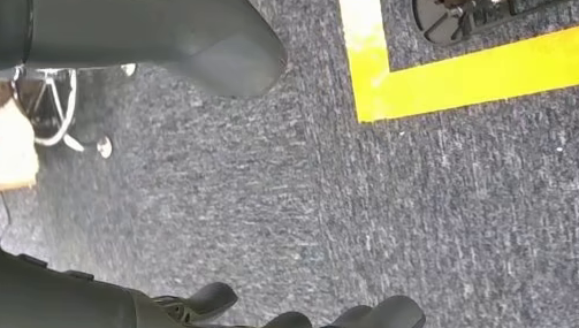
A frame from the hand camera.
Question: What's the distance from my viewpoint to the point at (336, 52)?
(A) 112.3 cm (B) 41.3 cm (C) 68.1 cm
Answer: (C) 68.1 cm

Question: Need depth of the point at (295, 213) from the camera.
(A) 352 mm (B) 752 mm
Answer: (B) 752 mm

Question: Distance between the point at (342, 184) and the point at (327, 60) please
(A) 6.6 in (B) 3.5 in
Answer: (A) 6.6 in

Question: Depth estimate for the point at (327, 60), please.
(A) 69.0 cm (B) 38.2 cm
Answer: (A) 69.0 cm

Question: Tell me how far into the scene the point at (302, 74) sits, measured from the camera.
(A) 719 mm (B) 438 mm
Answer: (A) 719 mm

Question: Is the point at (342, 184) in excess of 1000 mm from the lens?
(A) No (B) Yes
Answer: (A) No

